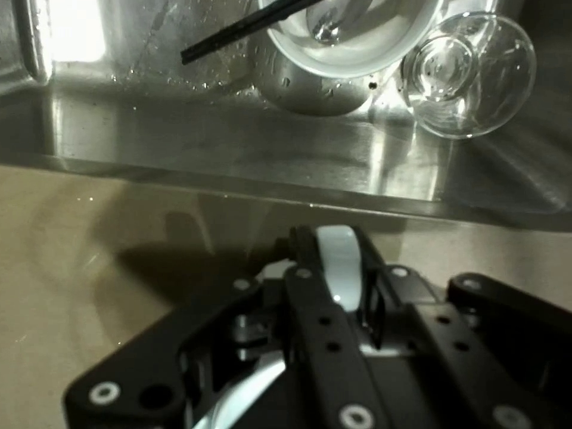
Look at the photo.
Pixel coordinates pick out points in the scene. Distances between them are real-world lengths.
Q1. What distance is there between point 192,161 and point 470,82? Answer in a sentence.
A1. From point 192,161 to point 470,82 it is 8.6 inches.

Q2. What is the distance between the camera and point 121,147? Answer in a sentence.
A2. In camera coordinates, point 121,147 has a depth of 10.2 inches.

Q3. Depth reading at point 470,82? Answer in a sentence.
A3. Point 470,82 sits 13.2 inches from the camera.

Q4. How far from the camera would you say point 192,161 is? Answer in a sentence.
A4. Measured from the camera, point 192,161 is 9.7 inches away.

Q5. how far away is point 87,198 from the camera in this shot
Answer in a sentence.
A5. The scene depth at point 87,198 is 8.2 inches.

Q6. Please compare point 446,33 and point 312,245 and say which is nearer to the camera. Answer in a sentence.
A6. Comparing how far point 446,33 and point 312,245 are from the camera, the nearer is point 312,245.

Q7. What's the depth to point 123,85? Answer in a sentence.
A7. The depth of point 123,85 is 14.3 inches.

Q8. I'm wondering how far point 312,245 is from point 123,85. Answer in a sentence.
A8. The straight-line distance between point 123,85 and point 312,245 is 11.2 inches.

